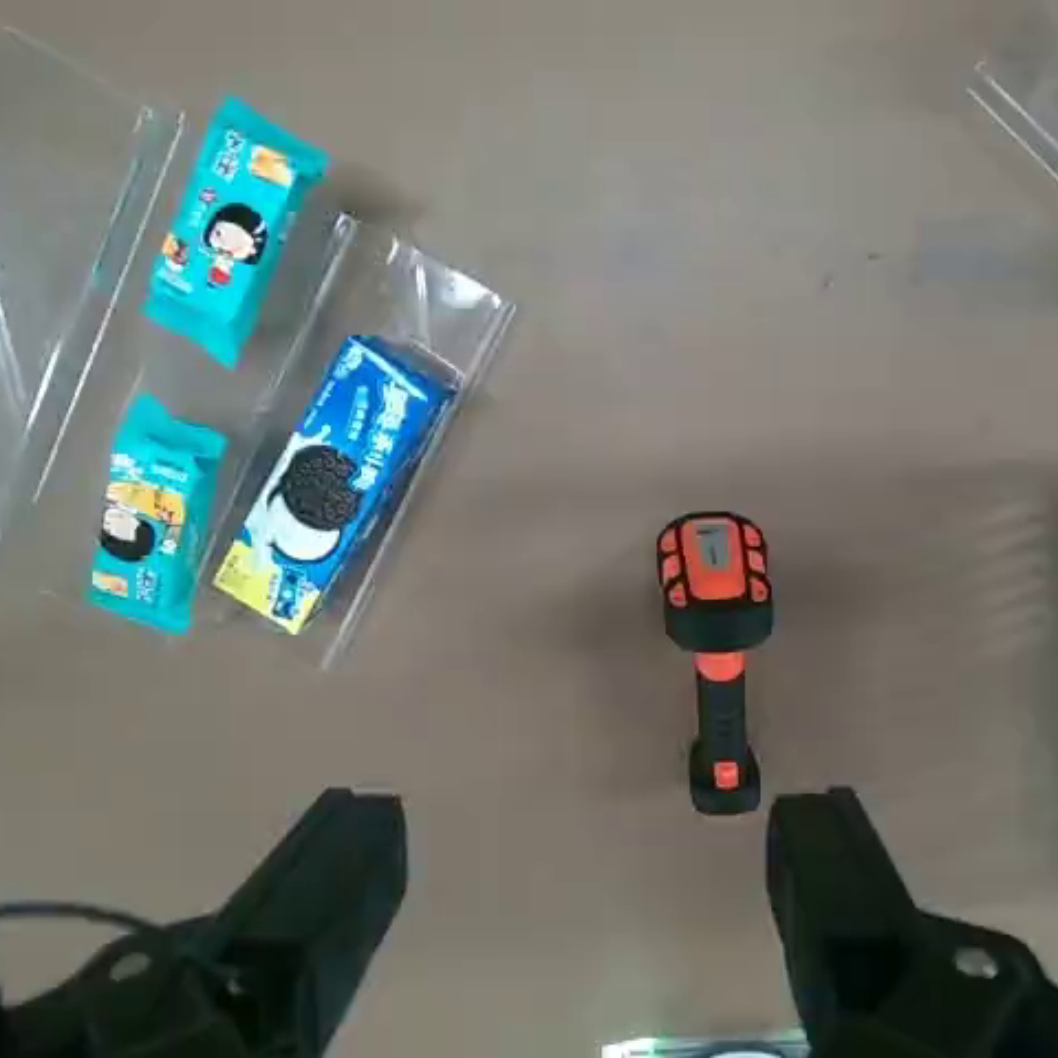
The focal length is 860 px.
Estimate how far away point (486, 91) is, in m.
0.53
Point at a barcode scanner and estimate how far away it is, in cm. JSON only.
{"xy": [708, 640], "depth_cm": 52.2}
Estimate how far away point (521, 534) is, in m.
0.60
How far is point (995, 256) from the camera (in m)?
0.56
